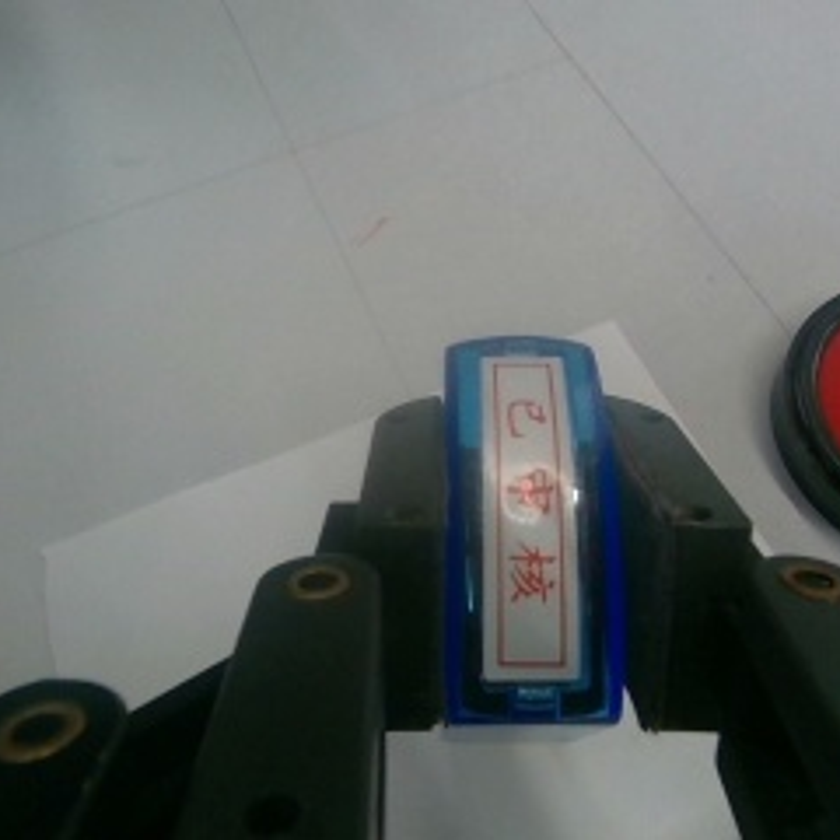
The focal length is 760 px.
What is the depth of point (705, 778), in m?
0.143
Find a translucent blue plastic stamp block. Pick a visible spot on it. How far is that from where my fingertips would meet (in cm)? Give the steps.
Where the fingertips would meet: at (510, 463), depth ≈ 11.2 cm
Translucent blue plastic stamp block: at (537, 617), depth ≈ 8.0 cm
Forward = object depth − fingertip depth = 8.0 − 11.2 = -3.2 cm
Right of the fingertips ≈ 0.0 cm
Down from the fingertips ≈ 1.4 cm
Total distance = √(forward² + right² + down²) = √((-3.2)² + 0.0² + 1.4²) = 3.5 cm
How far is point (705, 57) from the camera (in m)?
0.236
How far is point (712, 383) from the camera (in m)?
0.183
